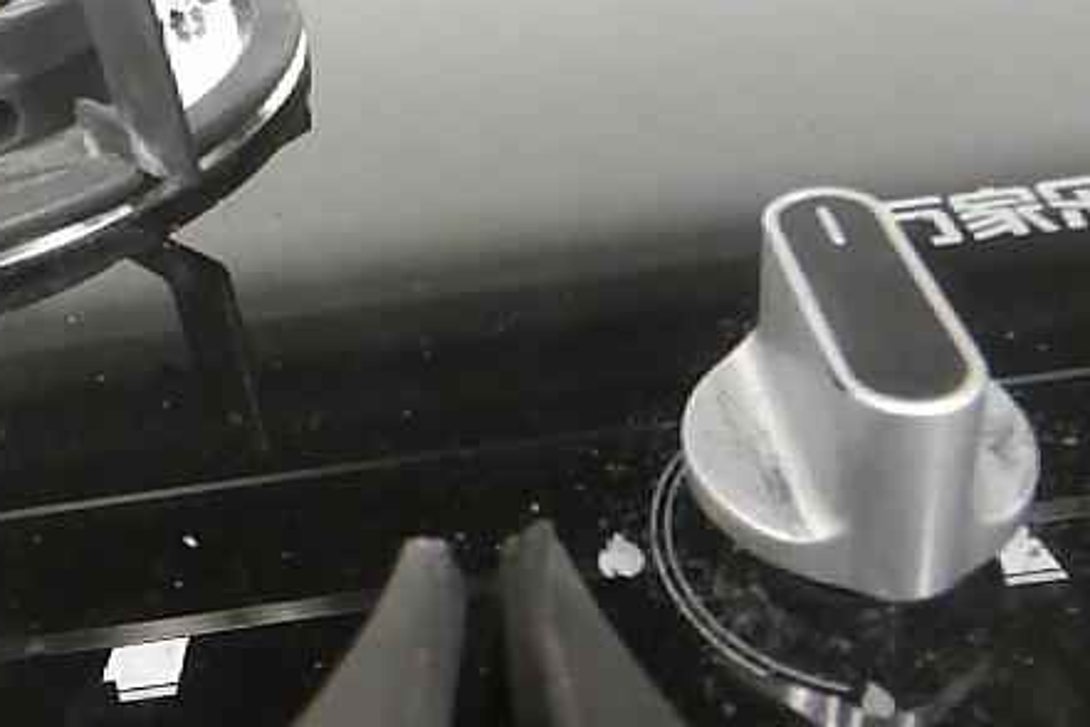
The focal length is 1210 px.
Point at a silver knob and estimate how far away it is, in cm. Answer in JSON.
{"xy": [856, 443], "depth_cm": 13.0}
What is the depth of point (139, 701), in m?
0.153
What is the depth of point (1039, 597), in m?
0.150
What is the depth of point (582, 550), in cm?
16.4
